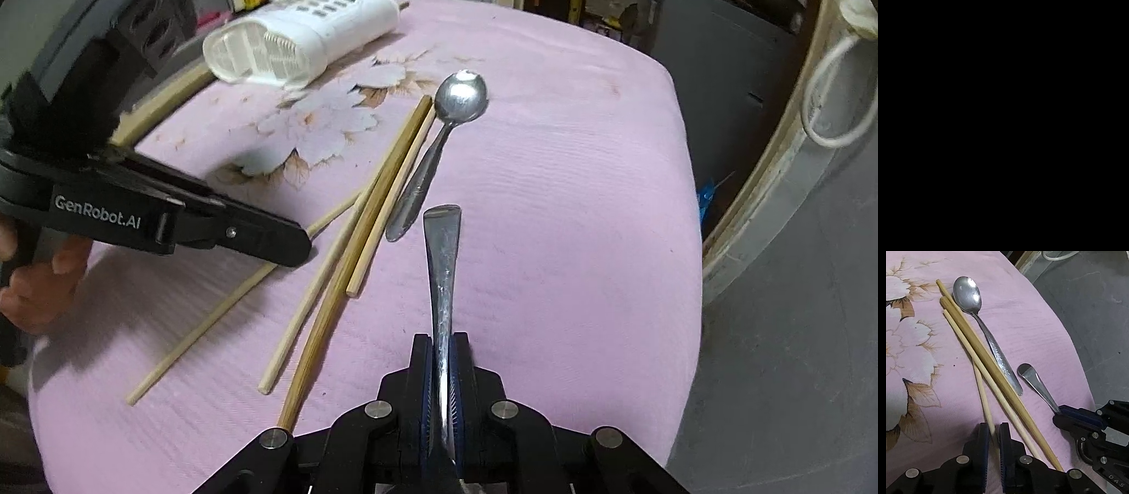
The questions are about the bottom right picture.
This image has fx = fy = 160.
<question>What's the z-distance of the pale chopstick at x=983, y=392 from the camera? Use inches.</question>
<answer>5.1 in from the camera.</answer>
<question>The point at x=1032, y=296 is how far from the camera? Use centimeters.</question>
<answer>The depth is 24.7 cm.</answer>
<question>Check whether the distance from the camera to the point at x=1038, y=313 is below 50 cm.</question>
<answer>Yes.</answer>
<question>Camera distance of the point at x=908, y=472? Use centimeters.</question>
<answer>5.8 cm from the camera.</answer>
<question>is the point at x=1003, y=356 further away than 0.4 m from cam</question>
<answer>No.</answer>
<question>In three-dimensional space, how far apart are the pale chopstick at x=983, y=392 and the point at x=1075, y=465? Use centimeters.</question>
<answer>approx 13.2 cm</answer>
